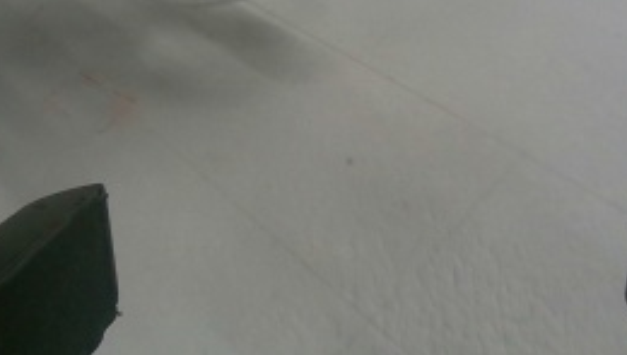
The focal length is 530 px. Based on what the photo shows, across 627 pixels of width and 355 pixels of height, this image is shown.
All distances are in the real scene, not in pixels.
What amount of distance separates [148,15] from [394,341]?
0.222 metres

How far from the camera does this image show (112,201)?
0.217m

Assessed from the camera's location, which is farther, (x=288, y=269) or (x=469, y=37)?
(x=469, y=37)

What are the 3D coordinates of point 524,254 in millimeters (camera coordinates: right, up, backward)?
(74, -27, -184)

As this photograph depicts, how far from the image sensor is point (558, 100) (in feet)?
0.735

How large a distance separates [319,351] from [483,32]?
0.568 ft

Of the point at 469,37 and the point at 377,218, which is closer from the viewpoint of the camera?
the point at 377,218

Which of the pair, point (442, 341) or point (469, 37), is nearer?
point (442, 341)

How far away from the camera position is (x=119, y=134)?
24.0cm

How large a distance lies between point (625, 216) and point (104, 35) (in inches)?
10.38

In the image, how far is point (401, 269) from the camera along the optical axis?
185mm

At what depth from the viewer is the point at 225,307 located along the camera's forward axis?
0.184 metres

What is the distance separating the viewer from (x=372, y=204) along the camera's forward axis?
0.664 ft

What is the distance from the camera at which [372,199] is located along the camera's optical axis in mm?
204

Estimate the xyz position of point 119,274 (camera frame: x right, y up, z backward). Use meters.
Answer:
(-0.072, -0.036, -0.197)

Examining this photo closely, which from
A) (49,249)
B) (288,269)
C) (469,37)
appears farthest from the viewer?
(469,37)

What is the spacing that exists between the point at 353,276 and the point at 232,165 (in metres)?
0.072

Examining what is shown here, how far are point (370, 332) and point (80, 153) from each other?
0.150 meters

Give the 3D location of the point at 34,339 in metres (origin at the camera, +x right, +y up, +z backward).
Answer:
(-0.036, -0.021, -0.068)

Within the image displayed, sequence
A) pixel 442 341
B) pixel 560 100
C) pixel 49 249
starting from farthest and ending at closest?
pixel 560 100 → pixel 442 341 → pixel 49 249

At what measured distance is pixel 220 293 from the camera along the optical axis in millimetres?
188

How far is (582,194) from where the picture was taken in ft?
0.641

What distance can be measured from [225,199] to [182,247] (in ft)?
0.084
